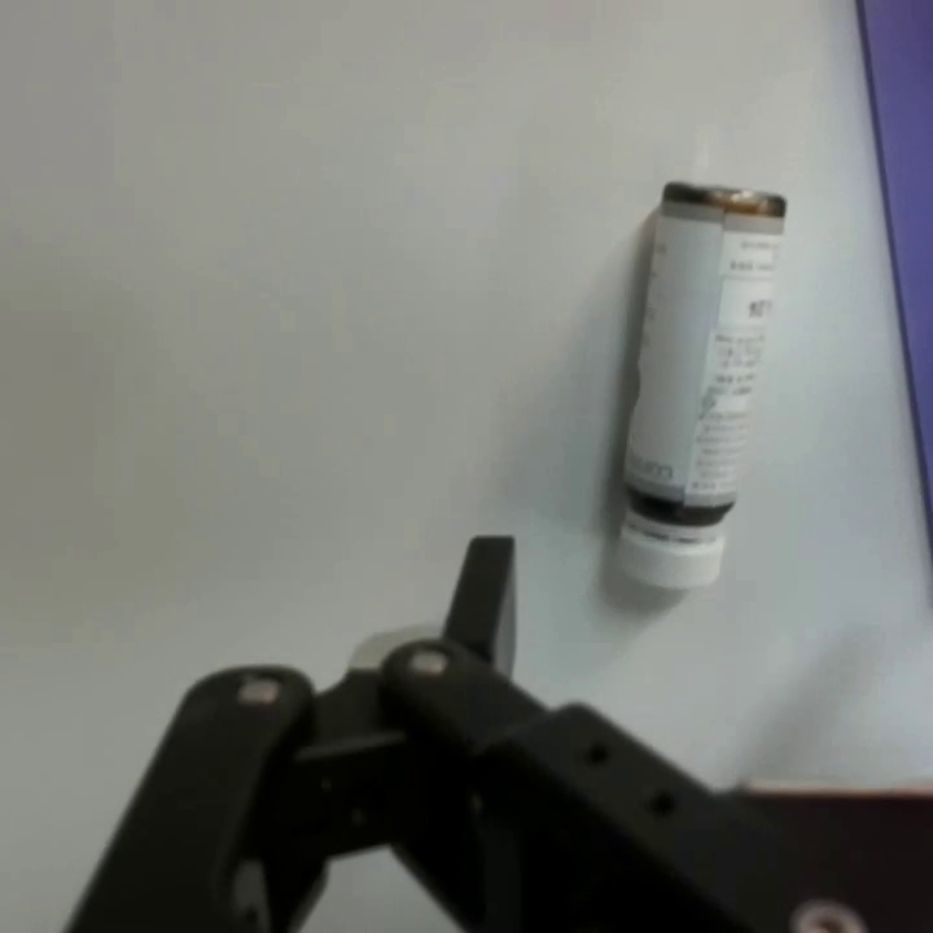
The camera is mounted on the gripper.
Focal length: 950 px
Check the length of the small white-labelled bottle at (705, 355). Report lengths in cm. A rough figure will do. Leave out the unit. 8
How wide must the gripper open to fit around the small white-labelled bottle at (705, 355), in cm? A rough figure will do. Leave out the unit. 2
Give the 3D distance separating the white table at (149, 388) and the small white-labelled bottle at (705, 355). Report lengths in cm. A rough figure will do. Leave out the unit. 11
